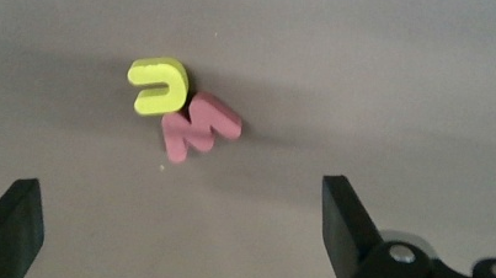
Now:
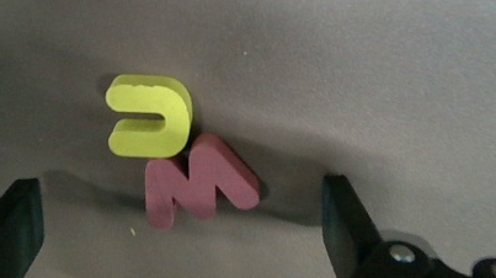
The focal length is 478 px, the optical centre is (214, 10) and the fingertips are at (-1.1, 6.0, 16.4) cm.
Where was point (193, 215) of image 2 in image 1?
[199, 148]
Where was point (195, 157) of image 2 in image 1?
[193, 109]
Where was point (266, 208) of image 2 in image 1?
[250, 137]
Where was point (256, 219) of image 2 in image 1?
[245, 146]
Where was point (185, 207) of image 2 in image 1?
[192, 143]
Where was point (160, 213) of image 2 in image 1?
[176, 149]
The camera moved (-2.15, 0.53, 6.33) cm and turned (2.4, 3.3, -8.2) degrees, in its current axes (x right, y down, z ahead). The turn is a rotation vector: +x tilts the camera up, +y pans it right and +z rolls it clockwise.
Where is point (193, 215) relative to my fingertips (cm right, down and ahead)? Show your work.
Match in image 1: (199, 148)
Lens distortion: small
Without the rotation = (199, 148) rotated by (-2.4, -3.3, 8.2) degrees = (150, 165)
Disparity in y = 165 − 215 = -50 px
Pixels from centre = 165 − 10 = 155 px
Depth = (focal length × move down − pixels from centre × move ahead) / disparity = (478 × 0.53 − 155 × 6.33) / (-50) = (253.34 − 981.15) / (-50) = -727.81 / (-50) = 14.6 cm
Right of the camera = (x − centre x) × depth / focal length = (193 − 214) × 14.6 / 478 = -0.6 cm
Down from the camera = (y − centre y) × depth / focal length = (215 − 10) × 14.6 / 478 = 6.3 cm
Offset = (right, down, depth) − fingertips = (-0.6, 6.3, 14.6) − (-1.1, 6.0, 16.4) = (0.5, 0.3, -1.8) cm
Between the fingers? yes
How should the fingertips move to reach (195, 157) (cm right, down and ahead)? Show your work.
Match in image 1: (193, 109)
Lens distortion: small
Without the rotation = (193, 109) rotated by (-2.4, -3.3, 8.2) degrees = (149, 125)
Disparity in x = 149 − 195 = -46 px
Pixels from centre = 149 − 214 = -65 px
Depth = (focal length × move right − pixels from centre × move ahead) / disparity = (478 × (-2.15) − (-65) × 6.33) / (-46) = (-1027.7 − (-411.45)) / (-46) = -616.25 / (-46) = 13.4 cm
Right of the camera = (x − centre x) × depth / focal length = (195 − 214) × 13.4 / 478 = -0.5 cm
Down from the camera = (y − centre y) × depth / focal length = (157 − 10) × 13.4 / 478 = 4.1 cm
Offset = (right, down, depth) − fingertips = (-0.5, 4.1, 13.4) − (-1.1, 6.0, 16.4) = (0.6, -1.9, -3.0) cm
Between the fingers? no
